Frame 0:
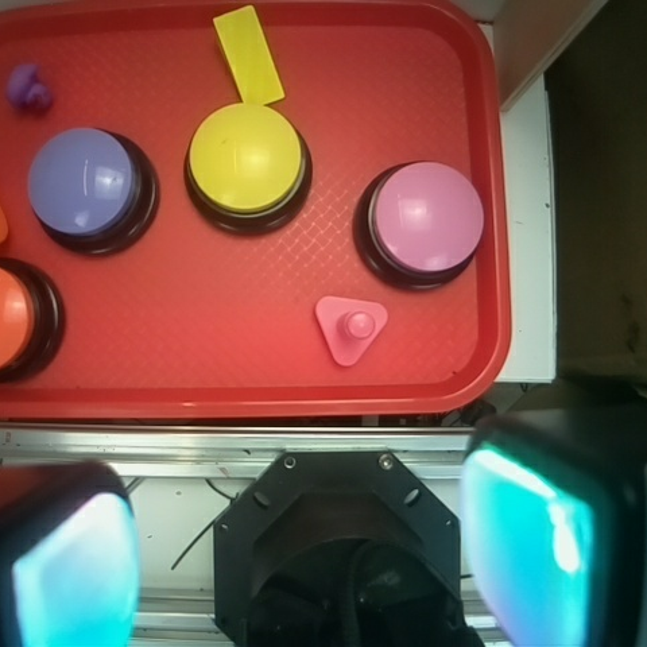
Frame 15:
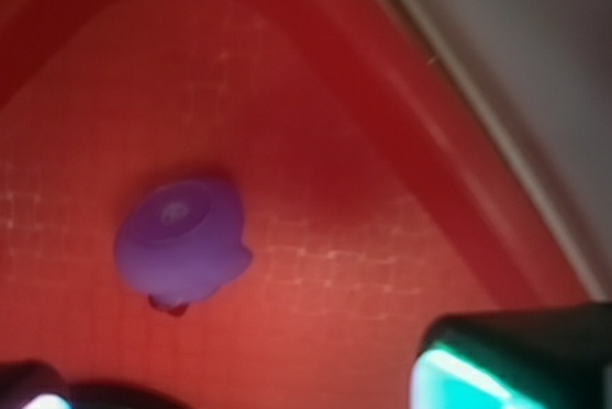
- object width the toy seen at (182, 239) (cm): 3.1
